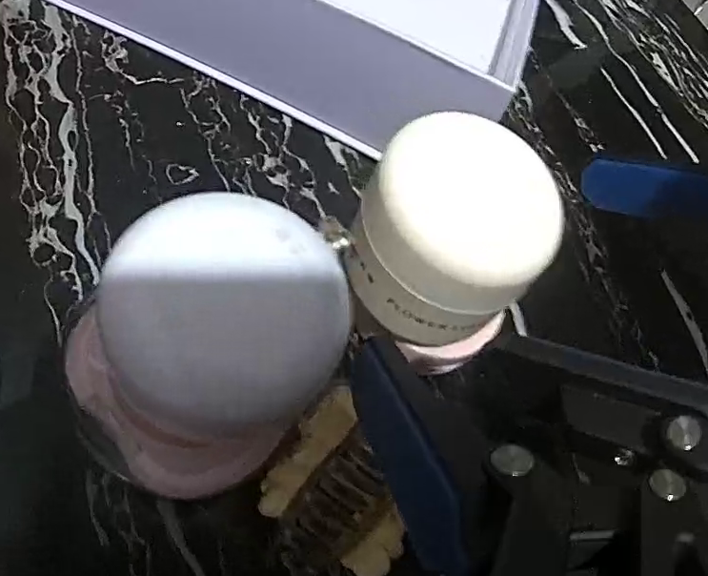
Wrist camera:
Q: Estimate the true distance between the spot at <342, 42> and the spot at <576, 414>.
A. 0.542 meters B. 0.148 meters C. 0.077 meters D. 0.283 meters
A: B
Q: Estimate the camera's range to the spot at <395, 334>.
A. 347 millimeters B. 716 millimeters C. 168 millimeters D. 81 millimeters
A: C
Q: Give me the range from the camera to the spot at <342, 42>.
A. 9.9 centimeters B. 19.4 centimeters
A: B
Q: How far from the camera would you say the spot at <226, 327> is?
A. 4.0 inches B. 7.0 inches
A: A
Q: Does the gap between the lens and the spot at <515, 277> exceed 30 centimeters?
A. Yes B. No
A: B
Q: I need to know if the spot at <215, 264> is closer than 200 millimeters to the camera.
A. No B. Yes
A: B
